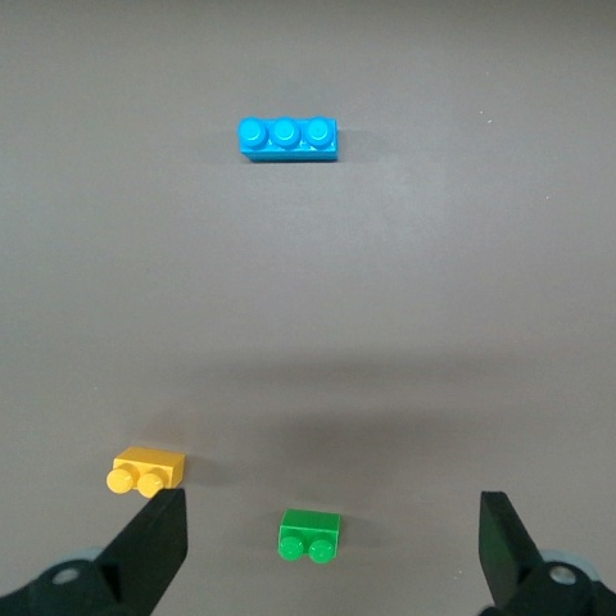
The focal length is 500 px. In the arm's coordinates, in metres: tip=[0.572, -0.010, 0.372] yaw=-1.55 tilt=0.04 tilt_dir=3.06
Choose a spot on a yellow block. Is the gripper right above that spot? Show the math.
Yellow block: at (150, 469)
Where the gripper would land: (359, 325)
Error right in the image ≈ -0.221 m
Error up in the image ≈ -0.142 m
Image right, in the arm's axes = (cos(yaw), sin(yaw)) = (cos(-1.55), sin(-1.55)) = (0.021, -1.000)
Image up, in the arm's axes = (-sin(yaw), cos(yaw)) = (1.000, 0.021)
Move = error right × image right + error up × image up = -0.221 × (0.021, -1.000) + (-0.142) × (1.000, 0.021) = (-0.147, 0.218) m
Goal = tip + move = (0.572, -0.010) + (-0.147, 0.218) = (0.425, 0.208) m
Distance to move = √((-0.147)² + 0.218²) = 0.263 m
Lined up (within 0.02 m)? 0.263 ≥ 0.02, so no
